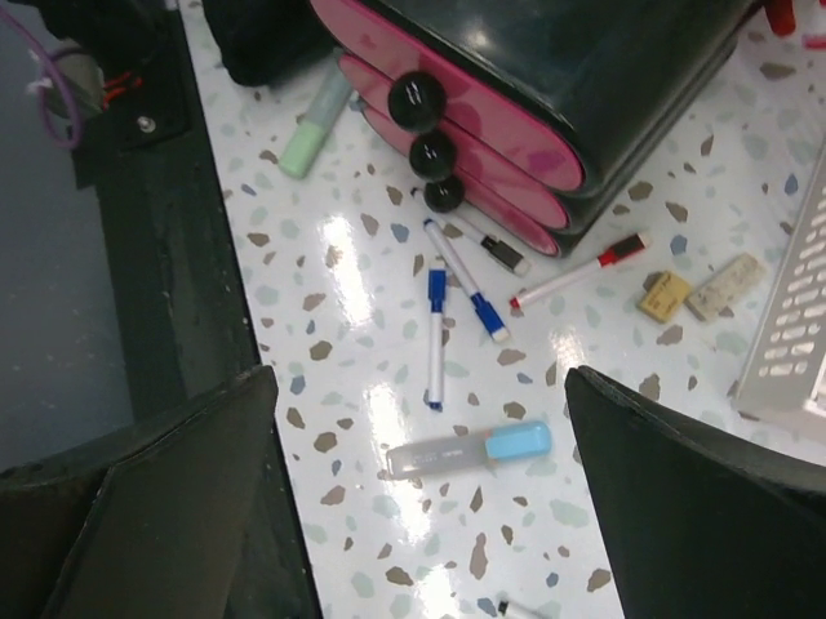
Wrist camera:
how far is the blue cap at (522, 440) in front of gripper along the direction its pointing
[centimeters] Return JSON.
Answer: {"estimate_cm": 7.8}
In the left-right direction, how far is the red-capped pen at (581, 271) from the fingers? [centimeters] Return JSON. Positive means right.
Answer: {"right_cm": 11.8}
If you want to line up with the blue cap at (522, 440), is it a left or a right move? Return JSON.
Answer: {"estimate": "right"}
